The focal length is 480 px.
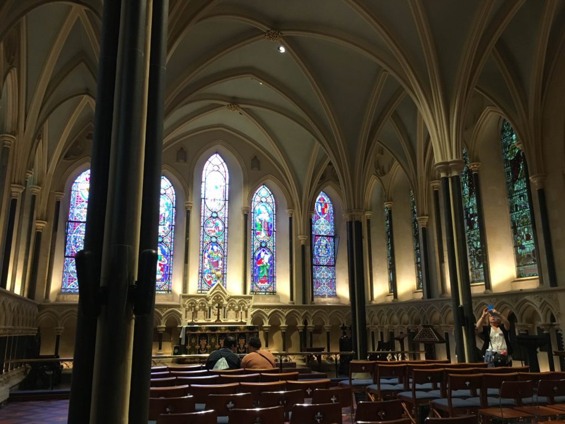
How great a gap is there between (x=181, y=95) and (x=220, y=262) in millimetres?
7718

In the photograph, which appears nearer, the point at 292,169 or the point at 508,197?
the point at 508,197

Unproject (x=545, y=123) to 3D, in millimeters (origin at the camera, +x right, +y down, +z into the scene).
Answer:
(7749, -2594, 14086)

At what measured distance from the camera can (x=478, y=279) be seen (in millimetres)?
16312

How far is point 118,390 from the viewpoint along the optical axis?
4207 millimetres

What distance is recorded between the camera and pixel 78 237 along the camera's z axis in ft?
63.3

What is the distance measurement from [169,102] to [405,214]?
453 inches

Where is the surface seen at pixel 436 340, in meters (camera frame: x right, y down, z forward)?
(4.10, 3.44, 12.76)

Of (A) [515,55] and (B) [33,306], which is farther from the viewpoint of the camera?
(B) [33,306]

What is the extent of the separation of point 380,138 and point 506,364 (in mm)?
12214

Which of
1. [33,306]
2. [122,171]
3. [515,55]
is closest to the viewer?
[122,171]

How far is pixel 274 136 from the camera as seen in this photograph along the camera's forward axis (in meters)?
21.2

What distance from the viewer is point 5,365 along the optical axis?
1282 centimetres

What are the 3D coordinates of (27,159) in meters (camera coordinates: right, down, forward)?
(-7.20, -1.49, 13.52)

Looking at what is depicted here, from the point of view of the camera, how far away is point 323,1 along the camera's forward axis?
43.4 ft

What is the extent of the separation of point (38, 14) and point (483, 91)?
1258 cm

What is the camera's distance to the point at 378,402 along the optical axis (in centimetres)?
435

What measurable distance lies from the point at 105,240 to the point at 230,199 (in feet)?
56.3

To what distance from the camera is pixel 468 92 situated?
12117 mm

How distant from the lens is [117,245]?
14.7ft

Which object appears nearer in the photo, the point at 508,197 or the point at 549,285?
the point at 549,285

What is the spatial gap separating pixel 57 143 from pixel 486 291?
1564 centimetres

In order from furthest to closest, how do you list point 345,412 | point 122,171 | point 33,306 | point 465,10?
point 33,306, point 465,10, point 345,412, point 122,171
